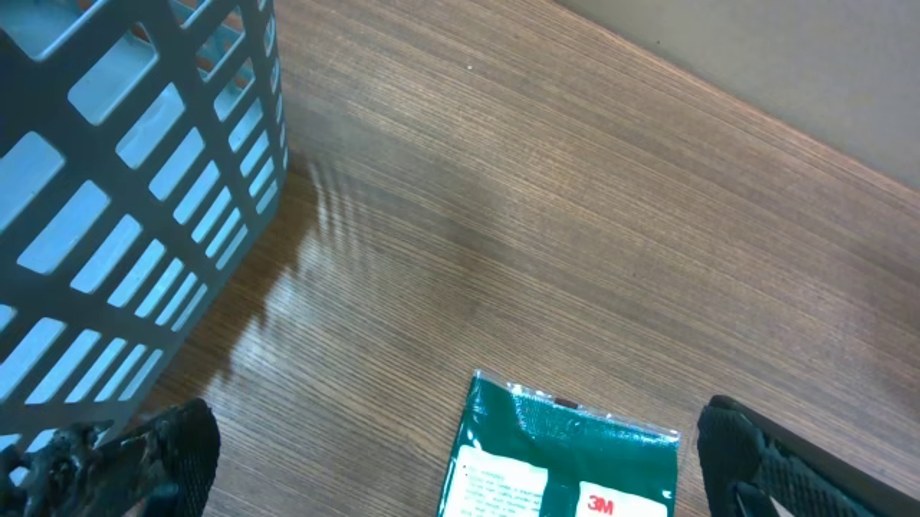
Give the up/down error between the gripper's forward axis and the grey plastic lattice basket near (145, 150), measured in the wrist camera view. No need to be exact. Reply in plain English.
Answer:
Offset is 39 mm up.
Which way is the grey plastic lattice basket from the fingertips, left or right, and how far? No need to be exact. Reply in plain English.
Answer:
Just about 99 mm left.
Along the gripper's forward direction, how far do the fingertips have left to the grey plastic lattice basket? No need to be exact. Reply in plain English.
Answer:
Approx. 75 mm.
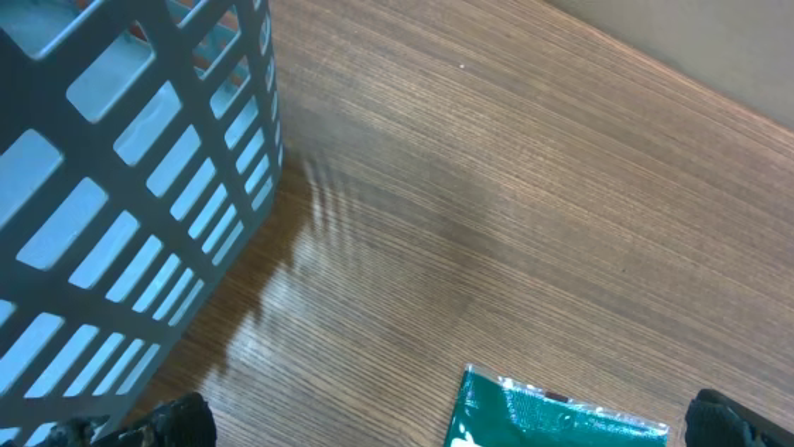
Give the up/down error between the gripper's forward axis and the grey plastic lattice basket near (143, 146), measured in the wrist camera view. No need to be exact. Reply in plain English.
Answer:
Offset is 40 mm up.
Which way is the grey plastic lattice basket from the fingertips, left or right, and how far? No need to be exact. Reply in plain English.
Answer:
Just about 98 mm left.
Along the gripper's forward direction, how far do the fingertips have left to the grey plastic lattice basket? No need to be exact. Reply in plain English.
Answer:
Approx. 74 mm.
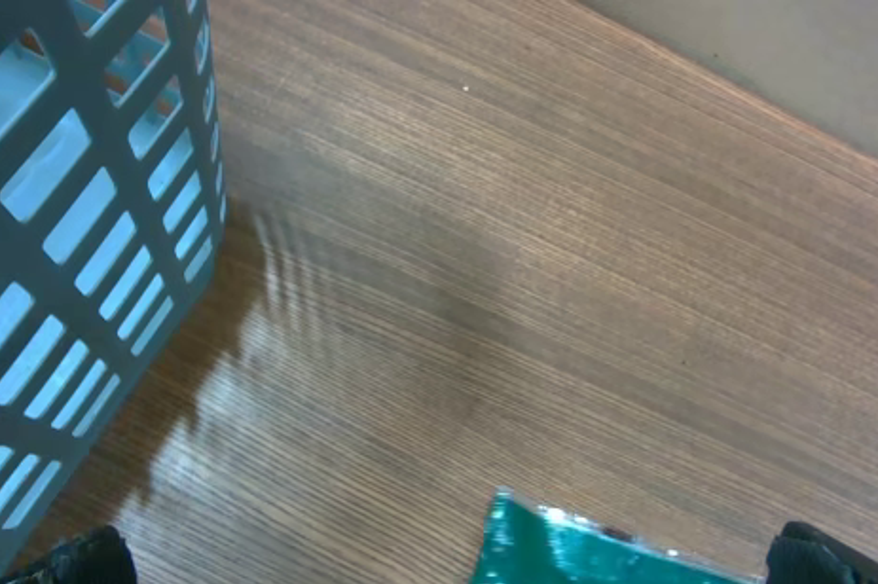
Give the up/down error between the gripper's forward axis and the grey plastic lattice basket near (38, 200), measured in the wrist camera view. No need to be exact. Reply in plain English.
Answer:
Offset is 39 mm up.
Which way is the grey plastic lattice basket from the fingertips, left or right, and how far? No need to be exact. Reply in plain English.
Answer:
Just about 99 mm left.
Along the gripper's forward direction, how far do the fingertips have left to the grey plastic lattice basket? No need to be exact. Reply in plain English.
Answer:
Approx. 74 mm.
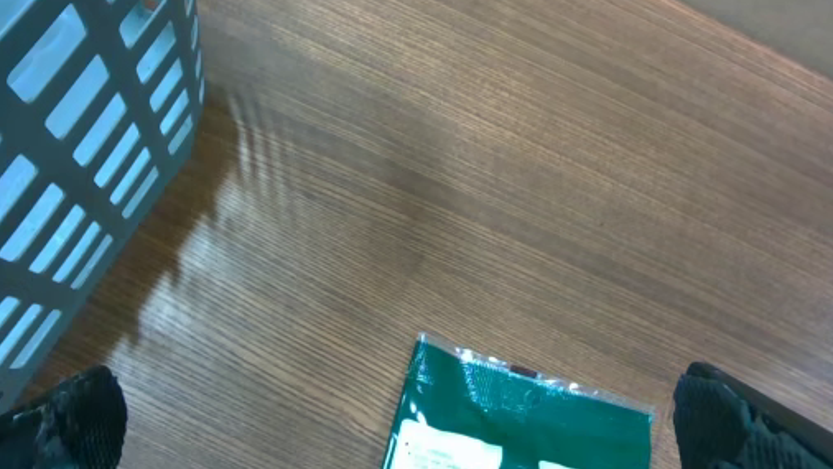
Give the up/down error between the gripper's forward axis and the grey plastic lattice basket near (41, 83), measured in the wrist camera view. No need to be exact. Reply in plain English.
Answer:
Offset is 39 mm up.
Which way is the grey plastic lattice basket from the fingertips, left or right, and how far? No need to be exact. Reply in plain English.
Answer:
Just about 98 mm left.
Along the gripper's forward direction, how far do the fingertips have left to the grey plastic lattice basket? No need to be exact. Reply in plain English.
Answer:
Approx. 74 mm.
